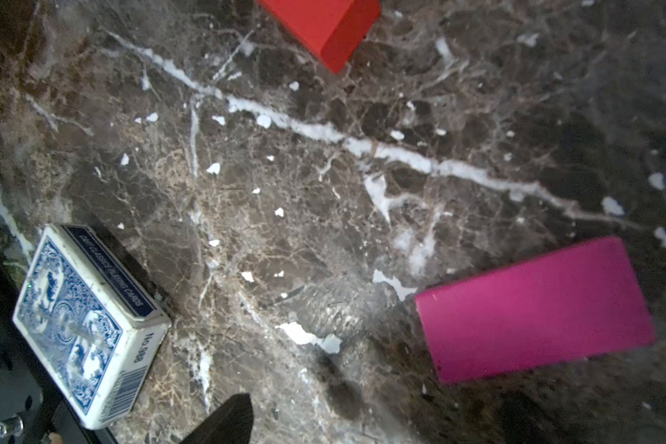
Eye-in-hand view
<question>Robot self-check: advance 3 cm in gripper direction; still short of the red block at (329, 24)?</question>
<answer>Yes.</answer>
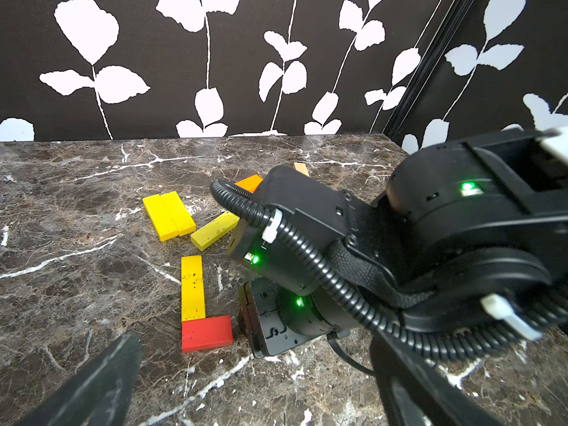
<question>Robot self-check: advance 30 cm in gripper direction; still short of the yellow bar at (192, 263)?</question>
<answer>No.</answer>
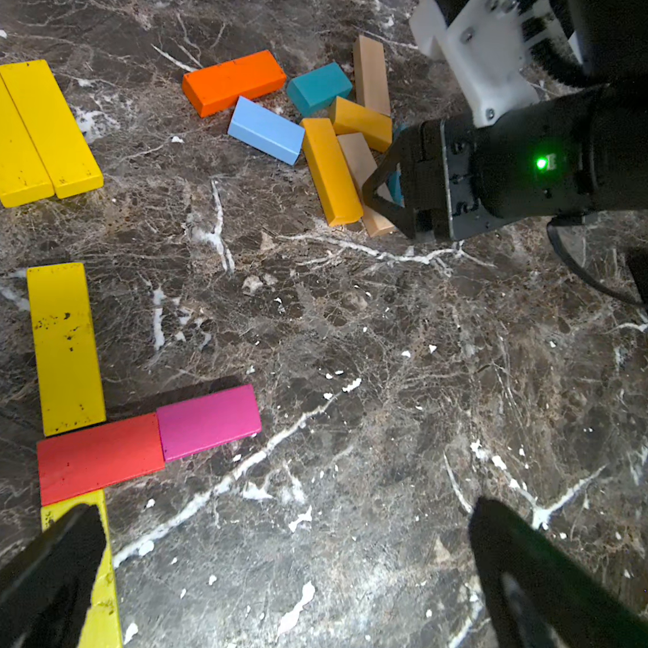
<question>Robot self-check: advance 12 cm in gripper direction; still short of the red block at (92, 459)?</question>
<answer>No.</answer>
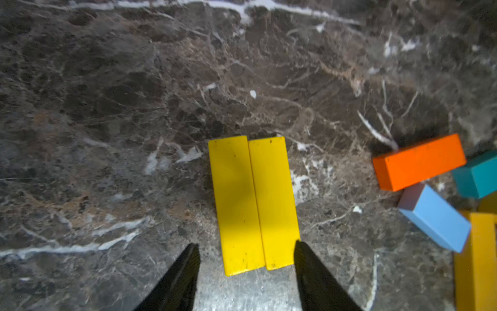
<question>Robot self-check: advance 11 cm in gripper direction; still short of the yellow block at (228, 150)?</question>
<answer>No.</answer>
